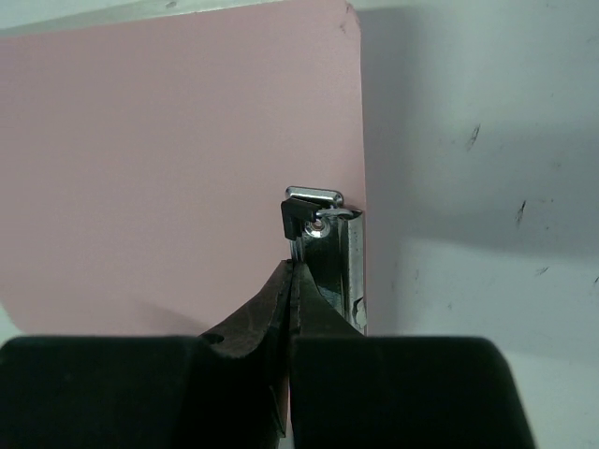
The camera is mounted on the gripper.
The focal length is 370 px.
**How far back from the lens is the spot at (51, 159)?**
The distance between the lens and the spot at (51, 159) is 8 in.

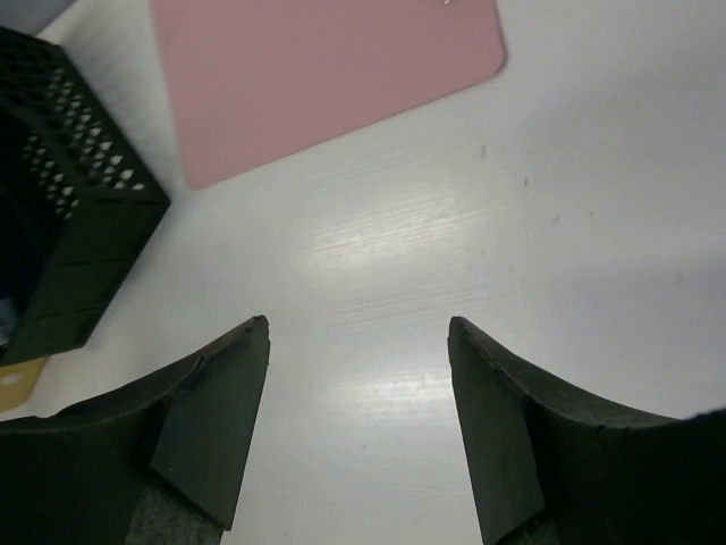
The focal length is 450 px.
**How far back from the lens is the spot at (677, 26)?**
The distance between the lens and the spot at (677, 26) is 10 in.

